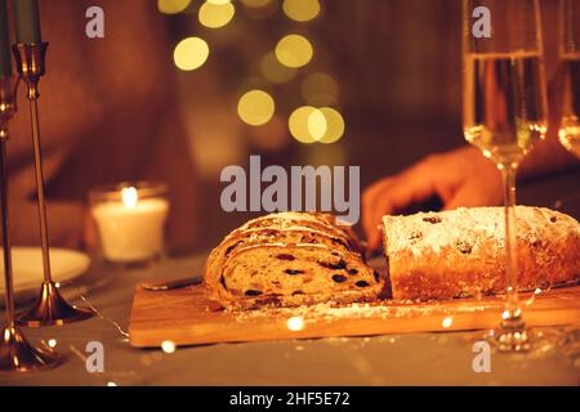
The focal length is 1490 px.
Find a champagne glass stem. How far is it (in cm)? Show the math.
Pixel: (511, 243)
Edge pixels: (508, 164), (512, 319)
Size in pixels = √((512 - 508)² + (319 - 164)²) = 155 px
True size ≈ 9.7 cm
Depth = focal length × true size / size in pixels = 1490 × 9.7 / 155 = 93.2 cm
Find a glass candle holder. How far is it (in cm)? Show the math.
Pixel: (130, 220)
Edge pixels: (128, 182), (133, 263)
Size in pixels = √((133 - 128)² + (263 - 182)²) = 81 px
True size ≈ 6.8 cm
Depth = focal length × true size / size in pixels = 1490 × 6.8 / 81 = 125.1 cm
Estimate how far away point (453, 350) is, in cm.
92.5
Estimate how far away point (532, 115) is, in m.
0.909
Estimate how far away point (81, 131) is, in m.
1.587
